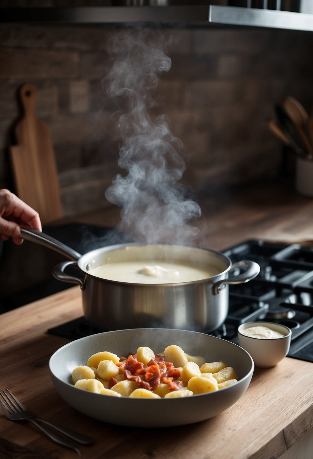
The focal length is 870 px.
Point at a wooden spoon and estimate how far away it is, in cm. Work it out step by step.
Position in the image: (298, 119)
Edge pixels: (289, 95), (311, 153)
Apparent span = √((311 - 289)² + (153 - 95)²) = 62 px
Real span ≈ 18.6 cm
Depth = focal length · real span / apparent span = 870 · 18.6 / 62 = 261.0 cm
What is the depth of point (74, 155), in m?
2.13
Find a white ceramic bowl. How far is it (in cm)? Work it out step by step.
Position in the image: (149, 405)
Edge pixels: (51, 376), (251, 376)
Apparent span = 251 - 51 = 200 px
Real span ≈ 24.9 cm
Depth = focal length · real span / apparent span = 870 · 24.9 / 200 = 108.3 cm
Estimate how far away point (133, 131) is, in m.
2.26
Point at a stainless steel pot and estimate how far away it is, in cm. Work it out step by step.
Position in the image: (149, 296)
Edge pixels: (23, 236), (252, 278)
Apparent span = √((252 - 23)² + (278 - 236)²) = 233 px
Real span ≈ 33.9 cm
Depth = focal length · real span / apparent span = 870 · 33.9 / 233 = 126.6 cm
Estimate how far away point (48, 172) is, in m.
2.02
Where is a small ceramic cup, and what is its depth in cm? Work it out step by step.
Position in the image: (265, 345)
Edge pixels: (238, 338), (289, 349)
Apparent span = √((289 - 238)² + (349 - 338)²) = 52 px
Real span ≈ 7.4 cm
Depth = focal length · real span / apparent span = 870 · 7.4 / 52 = 123.8 cm
